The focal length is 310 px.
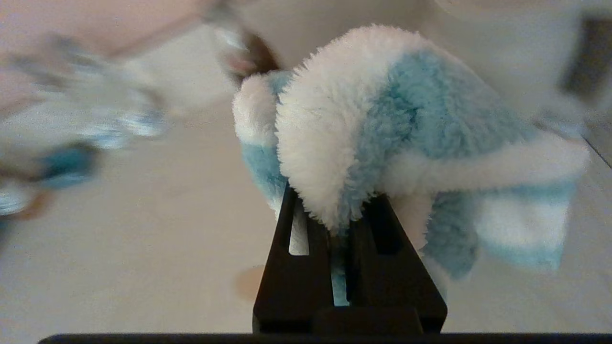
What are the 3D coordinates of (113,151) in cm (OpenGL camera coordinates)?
(-43.0, 4.7, -67.8)

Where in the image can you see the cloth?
(382, 119)

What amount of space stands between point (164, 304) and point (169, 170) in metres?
0.25

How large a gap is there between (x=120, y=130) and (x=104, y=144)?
4.1 centimetres

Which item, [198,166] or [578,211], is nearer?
[578,211]

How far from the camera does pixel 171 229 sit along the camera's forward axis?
501 mm

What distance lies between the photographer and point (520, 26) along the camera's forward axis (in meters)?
0.24

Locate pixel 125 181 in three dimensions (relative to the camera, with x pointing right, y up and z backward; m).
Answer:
(-0.359, -0.018, -0.607)

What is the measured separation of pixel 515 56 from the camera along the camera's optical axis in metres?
0.27

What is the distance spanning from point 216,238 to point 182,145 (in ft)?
0.76

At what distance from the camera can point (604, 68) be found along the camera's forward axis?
0.834 ft

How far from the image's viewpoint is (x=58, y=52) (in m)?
0.53

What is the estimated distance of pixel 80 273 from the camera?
1.706 ft

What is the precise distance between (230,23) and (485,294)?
399 millimetres

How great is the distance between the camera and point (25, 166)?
2.177 ft

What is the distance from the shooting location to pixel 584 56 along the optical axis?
0.28m

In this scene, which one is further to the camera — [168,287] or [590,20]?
[168,287]

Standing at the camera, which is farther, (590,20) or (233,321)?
(233,321)
